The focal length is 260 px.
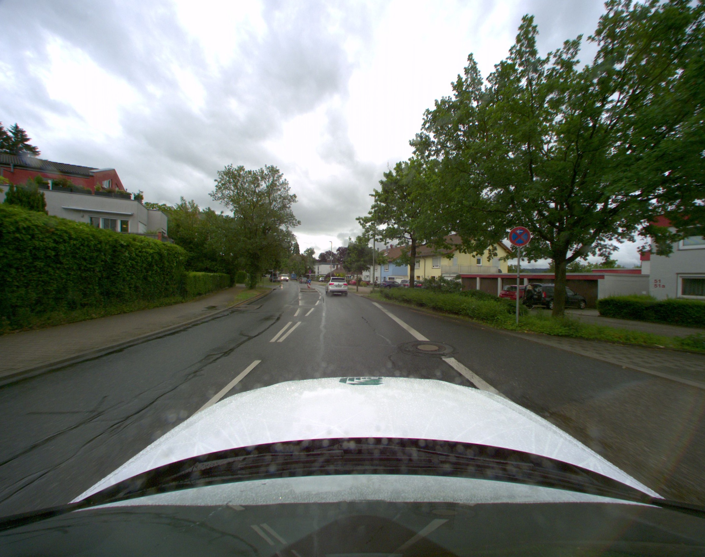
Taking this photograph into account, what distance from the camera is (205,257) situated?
33651 millimetres

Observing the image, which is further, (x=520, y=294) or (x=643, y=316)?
(x=520, y=294)

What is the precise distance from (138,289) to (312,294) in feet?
44.9

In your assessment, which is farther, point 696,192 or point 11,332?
point 696,192

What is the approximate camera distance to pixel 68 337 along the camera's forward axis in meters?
6.55

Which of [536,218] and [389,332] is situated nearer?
[389,332]

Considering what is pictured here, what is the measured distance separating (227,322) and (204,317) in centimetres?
179

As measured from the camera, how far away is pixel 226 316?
10.9m

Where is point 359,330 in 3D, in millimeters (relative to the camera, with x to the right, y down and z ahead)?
(53, 1518, 7526)

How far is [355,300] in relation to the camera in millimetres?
17766

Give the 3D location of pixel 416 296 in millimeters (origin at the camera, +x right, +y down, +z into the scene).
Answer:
(2832, 903, 12638)

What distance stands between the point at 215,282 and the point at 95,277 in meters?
15.0

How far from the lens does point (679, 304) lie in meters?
11.5

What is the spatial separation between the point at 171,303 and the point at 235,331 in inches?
321

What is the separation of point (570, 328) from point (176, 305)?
16.6 m

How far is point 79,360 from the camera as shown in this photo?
5134 millimetres

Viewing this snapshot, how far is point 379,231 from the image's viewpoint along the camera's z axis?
21.0 metres

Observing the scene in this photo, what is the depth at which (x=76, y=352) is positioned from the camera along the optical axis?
535 centimetres

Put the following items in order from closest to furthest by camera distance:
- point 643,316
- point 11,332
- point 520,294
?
point 11,332 → point 643,316 → point 520,294

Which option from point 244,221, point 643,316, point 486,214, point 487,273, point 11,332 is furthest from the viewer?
point 487,273

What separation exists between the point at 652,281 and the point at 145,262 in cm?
2721

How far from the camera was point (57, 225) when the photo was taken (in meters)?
7.61

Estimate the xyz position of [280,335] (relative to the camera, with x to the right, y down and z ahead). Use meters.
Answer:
(-2.05, 1.53, 6.98)
